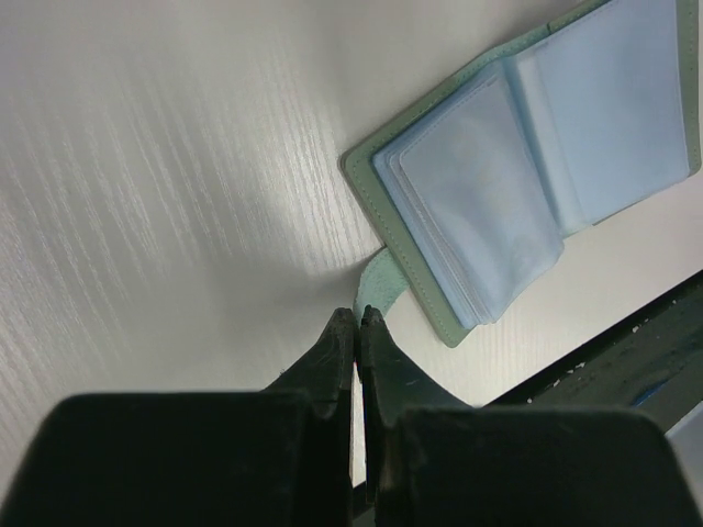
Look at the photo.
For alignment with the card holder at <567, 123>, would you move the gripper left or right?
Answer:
right
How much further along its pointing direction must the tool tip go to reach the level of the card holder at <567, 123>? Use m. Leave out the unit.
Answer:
0.085
